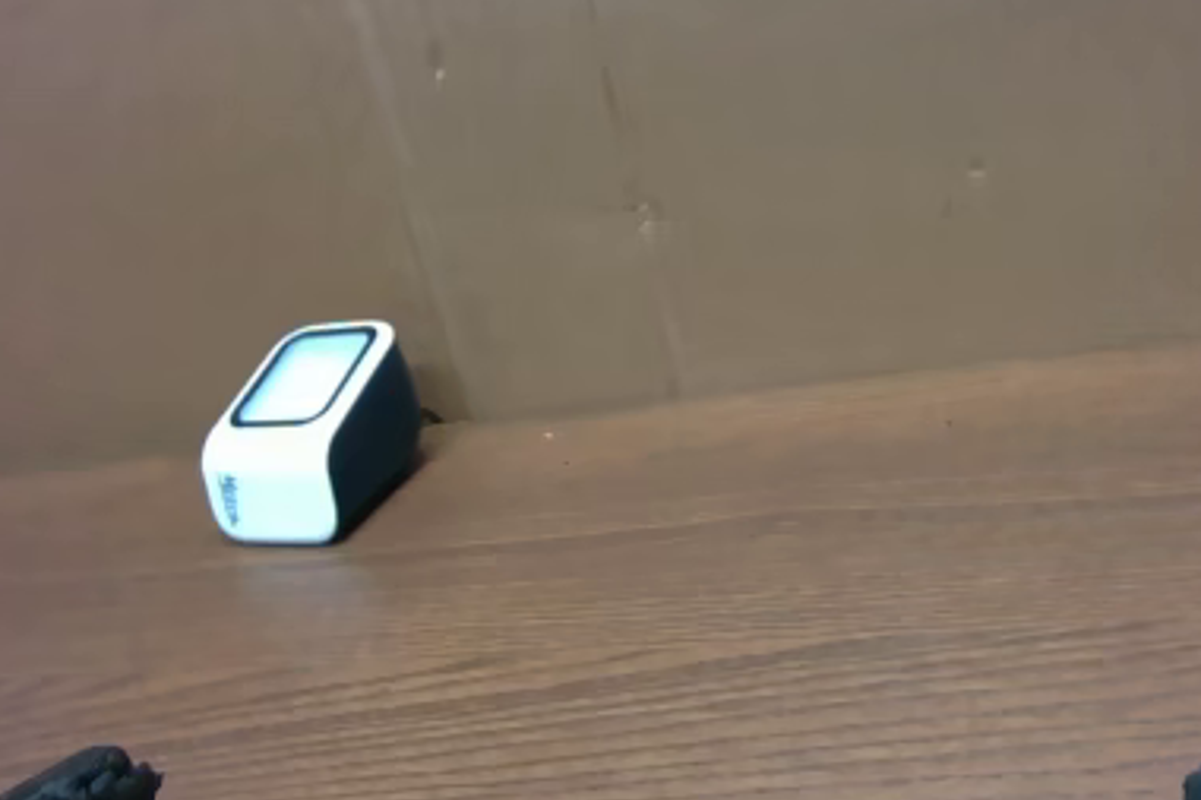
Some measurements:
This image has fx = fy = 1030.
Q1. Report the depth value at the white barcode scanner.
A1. 55 cm.

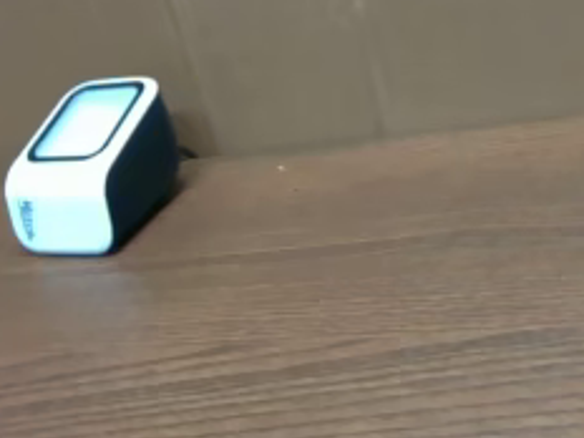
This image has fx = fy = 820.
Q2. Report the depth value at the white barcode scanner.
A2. 55 cm.

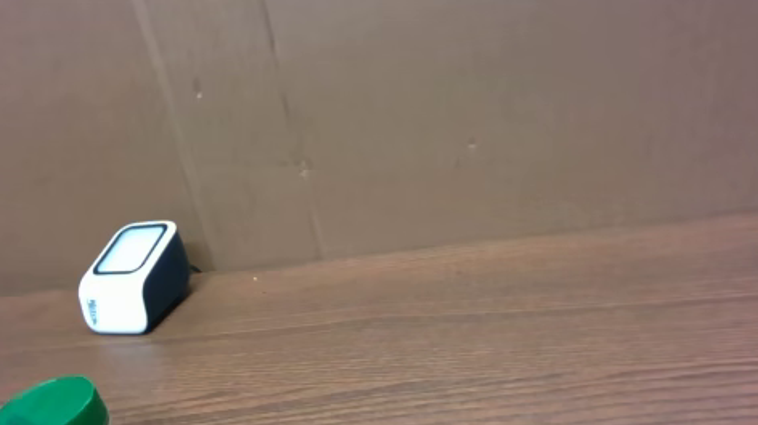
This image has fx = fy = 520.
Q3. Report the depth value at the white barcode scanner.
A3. 55 cm.

